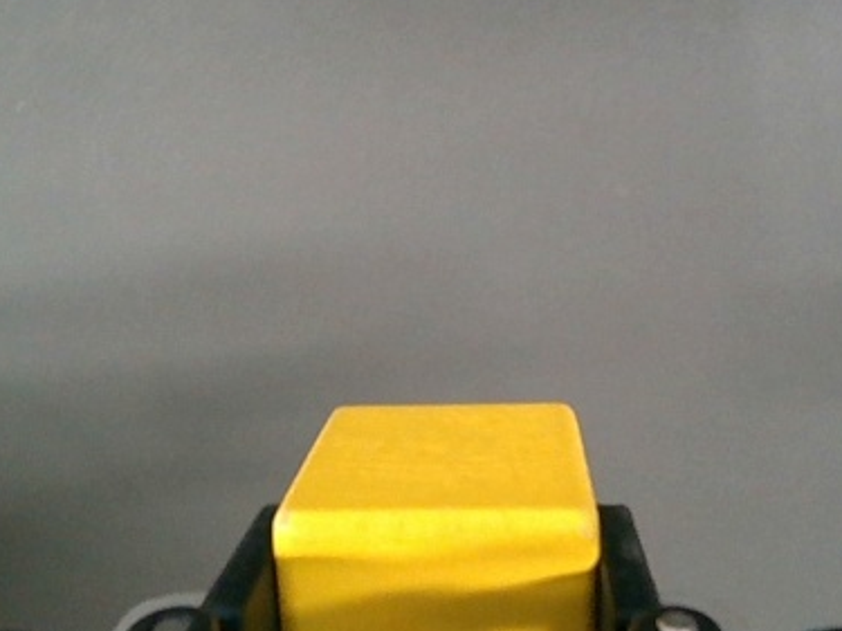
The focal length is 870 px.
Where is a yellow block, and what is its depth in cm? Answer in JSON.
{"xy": [436, 526], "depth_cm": 12.7}
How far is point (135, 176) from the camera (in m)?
0.415
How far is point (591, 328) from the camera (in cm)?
42.2
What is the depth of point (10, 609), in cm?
47.5
